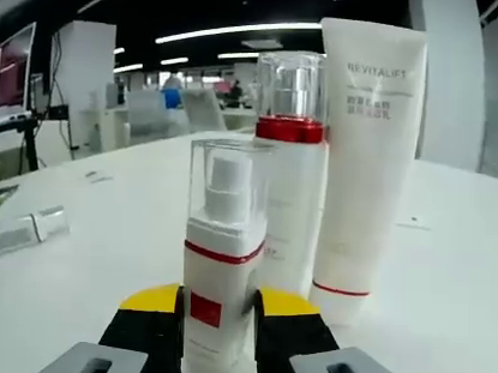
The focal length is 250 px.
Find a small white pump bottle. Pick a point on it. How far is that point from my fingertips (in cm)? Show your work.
Where the fingertips would meet: pixel (239, 275), depth ≈ 12.8 cm
Small white pump bottle: pixel (220, 274), depth ≈ 8.9 cm
Ahead = object depth - fingertip depth = 8.9 - 12.8 = -3.9 cm
Right of the fingertips ≈ -1.1 cm
Down from the fingertips ≈ -1.7 cm
Total distance = √(ahead² + right² + down²) = √((-3.9)² + (-1.1)² + (-1.7)²) = 4.4 cm
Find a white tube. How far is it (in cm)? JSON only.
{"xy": [364, 172], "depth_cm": 10.9}
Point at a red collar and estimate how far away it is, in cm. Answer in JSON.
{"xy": [291, 130], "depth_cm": 12.4}
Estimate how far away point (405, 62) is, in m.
0.090
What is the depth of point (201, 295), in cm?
9.3
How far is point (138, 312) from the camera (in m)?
0.077
